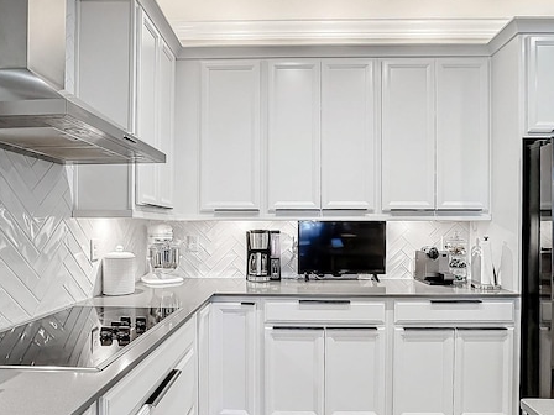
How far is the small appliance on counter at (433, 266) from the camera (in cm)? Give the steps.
Opposite edges: (414, 275), (453, 275)
Physical size ≈ 28.1 cm
Size in pixels = 453 − 414 = 39 px
Focal length ≈ 470 px
Depth = focal length × physical size ÷ size in pixels = 470 × 28.1 ÷ 39 = 338.6 cm
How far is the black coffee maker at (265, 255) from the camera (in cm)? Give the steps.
Opposite edges: (263, 229), (263, 281)
Physical size ≈ 37.9 cm
Size in pixels = 281 − 229 = 52 px
Depth = focal length × physical size ÷ size in pixels = 470 × 37.9 ÷ 52 = 342.6 cm
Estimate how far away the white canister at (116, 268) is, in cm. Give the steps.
Opposite edges: (119, 245), (119, 296)
Physical size ≈ 28.9 cm
Size in pixels = 296 − 245 = 51 px
Depth = focal length × physical size ÷ size in pixels = 470 × 28.9 ÷ 51 = 266.3 cm
